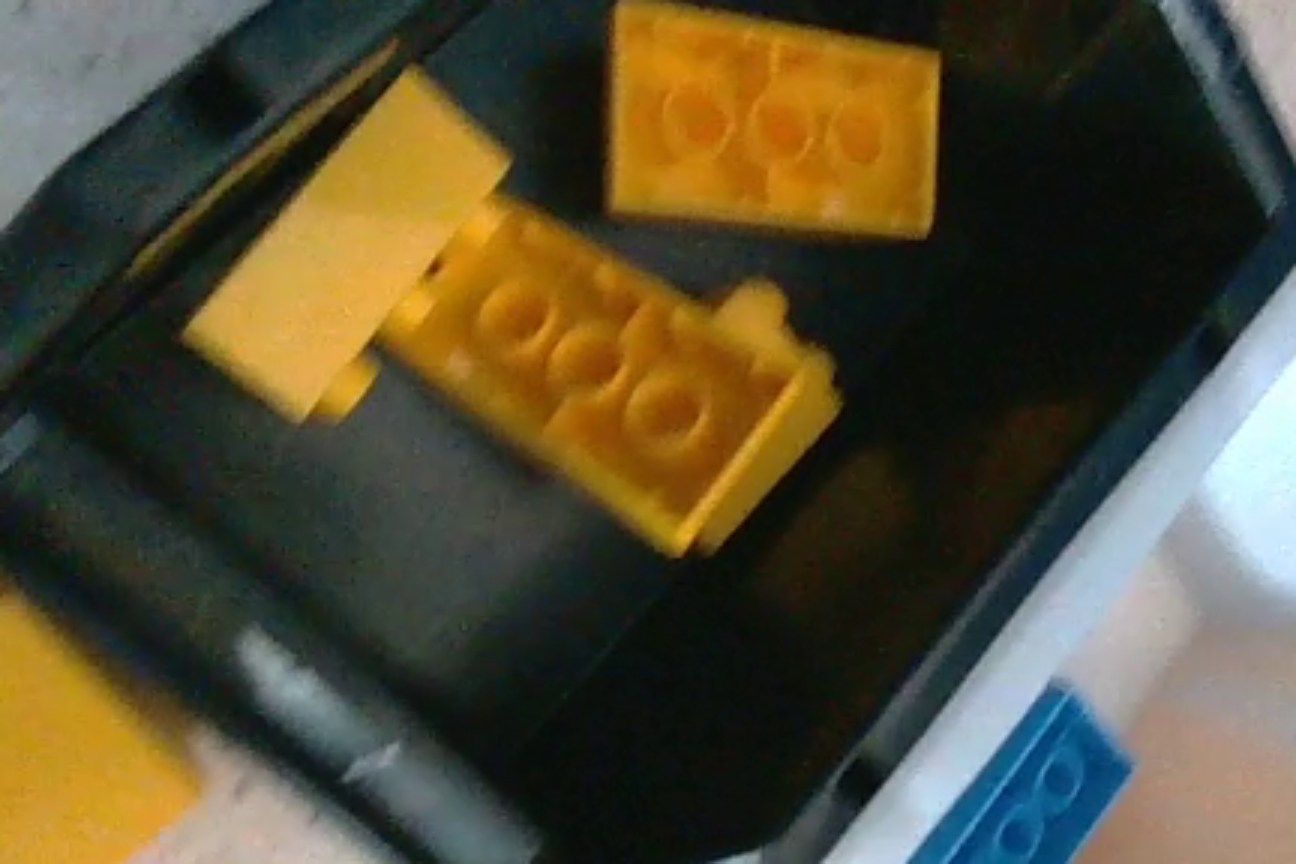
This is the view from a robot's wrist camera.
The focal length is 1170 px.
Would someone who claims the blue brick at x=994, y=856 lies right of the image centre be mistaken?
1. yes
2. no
2
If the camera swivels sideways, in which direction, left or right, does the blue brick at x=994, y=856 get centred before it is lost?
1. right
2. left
1
